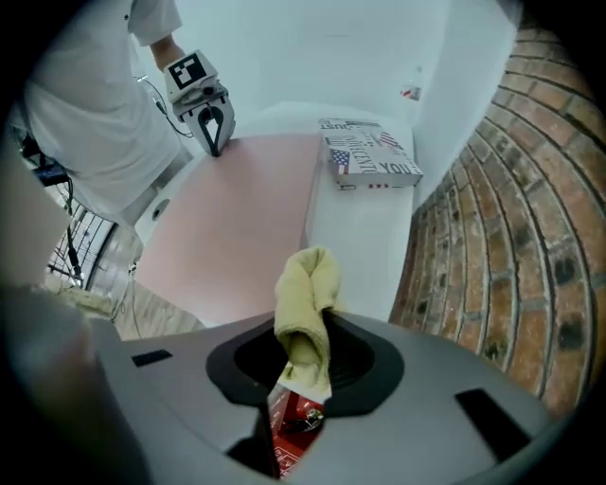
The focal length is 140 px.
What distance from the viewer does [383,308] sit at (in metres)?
0.16

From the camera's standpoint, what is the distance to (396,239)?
19.6 centimetres

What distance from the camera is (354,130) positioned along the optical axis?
0.28 metres

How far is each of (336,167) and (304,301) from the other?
0.21 meters

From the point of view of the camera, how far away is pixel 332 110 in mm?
457

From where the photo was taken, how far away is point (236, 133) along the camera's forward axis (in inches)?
15.94

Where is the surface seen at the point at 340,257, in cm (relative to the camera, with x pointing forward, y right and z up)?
(19.1, 4.7, -2.1)

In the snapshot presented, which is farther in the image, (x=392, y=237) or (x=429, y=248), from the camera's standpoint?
(x=429, y=248)

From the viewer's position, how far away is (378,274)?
0.18 metres

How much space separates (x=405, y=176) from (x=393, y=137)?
14.5cm

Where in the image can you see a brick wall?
(492, 218)

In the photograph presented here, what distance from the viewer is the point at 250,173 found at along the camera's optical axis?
0.20 metres

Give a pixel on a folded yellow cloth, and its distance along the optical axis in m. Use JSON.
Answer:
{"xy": [307, 317], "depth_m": 0.078}

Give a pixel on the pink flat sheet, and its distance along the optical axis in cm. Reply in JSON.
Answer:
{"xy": [242, 218], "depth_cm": 16.6}

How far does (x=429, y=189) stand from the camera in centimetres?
52.0

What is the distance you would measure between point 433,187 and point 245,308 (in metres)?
0.79

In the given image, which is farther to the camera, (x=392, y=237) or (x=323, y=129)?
(x=323, y=129)

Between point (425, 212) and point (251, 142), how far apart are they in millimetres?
690

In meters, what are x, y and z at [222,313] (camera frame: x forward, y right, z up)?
(0.121, -0.082, -0.070)

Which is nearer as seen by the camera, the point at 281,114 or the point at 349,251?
the point at 349,251

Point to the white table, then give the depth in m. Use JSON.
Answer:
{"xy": [365, 238], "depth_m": 0.200}
